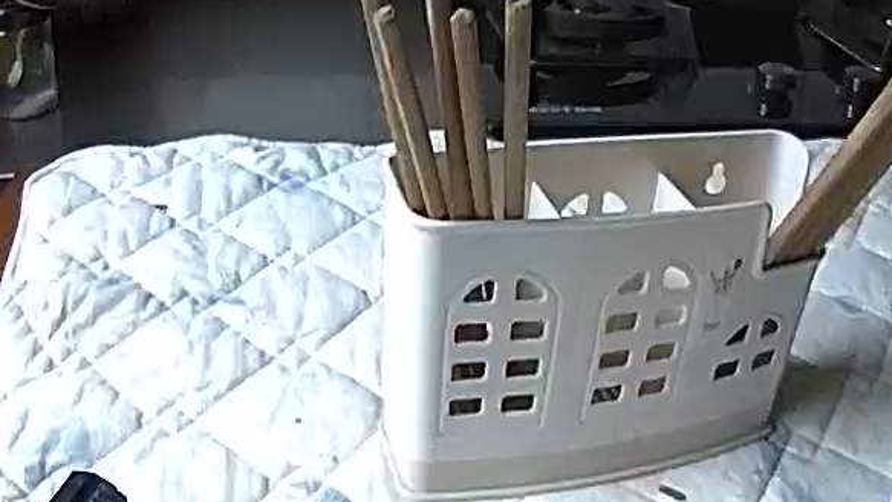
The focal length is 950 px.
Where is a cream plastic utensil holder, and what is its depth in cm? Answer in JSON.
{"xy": [615, 335], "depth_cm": 38.2}
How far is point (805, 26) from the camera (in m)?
1.20
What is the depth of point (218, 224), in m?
0.60
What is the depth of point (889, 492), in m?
0.43
